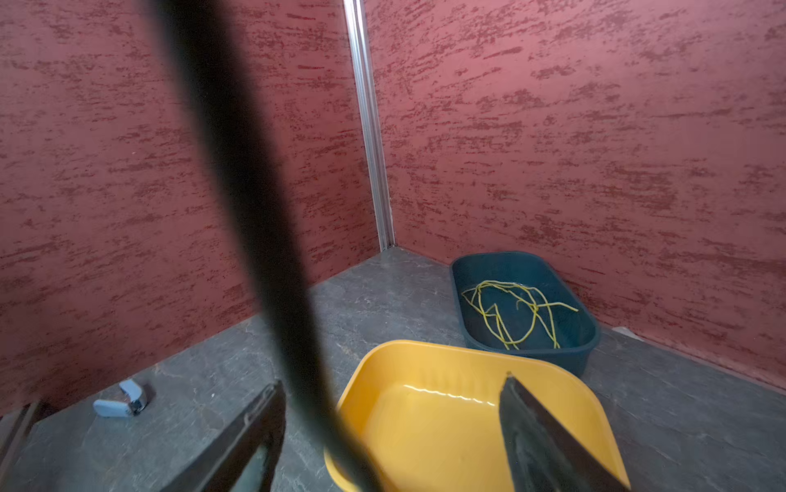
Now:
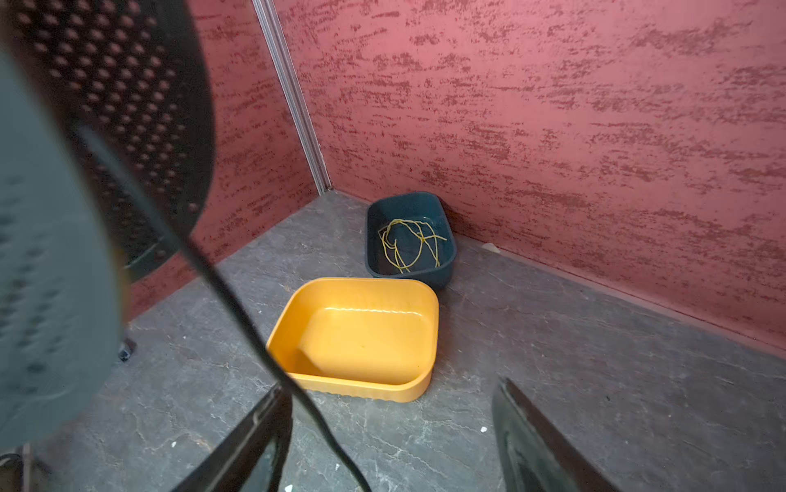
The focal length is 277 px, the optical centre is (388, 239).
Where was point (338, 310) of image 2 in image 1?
[418, 391]
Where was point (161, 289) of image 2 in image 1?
[199, 330]
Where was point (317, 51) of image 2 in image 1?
[409, 102]
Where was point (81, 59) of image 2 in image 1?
moved
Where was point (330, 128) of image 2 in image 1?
[406, 179]
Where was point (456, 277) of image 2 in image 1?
[591, 368]
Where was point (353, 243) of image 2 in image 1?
[428, 305]
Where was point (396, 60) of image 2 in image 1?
[508, 99]
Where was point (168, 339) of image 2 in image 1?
[193, 394]
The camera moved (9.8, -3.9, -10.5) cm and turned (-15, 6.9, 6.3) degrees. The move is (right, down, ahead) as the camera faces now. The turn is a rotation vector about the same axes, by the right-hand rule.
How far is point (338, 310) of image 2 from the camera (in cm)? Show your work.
In image 1: (418, 391)
Lens distortion: small, but non-square pixels can throw off triangulation
Depth by eye ~ 50.3 cm
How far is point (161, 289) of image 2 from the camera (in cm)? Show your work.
In image 1: (199, 330)
Lens distortion: small
Without the rotation = (199, 330) rotated by (15, -6.9, -6.3) degrees = (168, 281)
Parallax in y = 281 - 289 = -8 px, too small to triangulate
Depth by eye ~ 66.5 cm
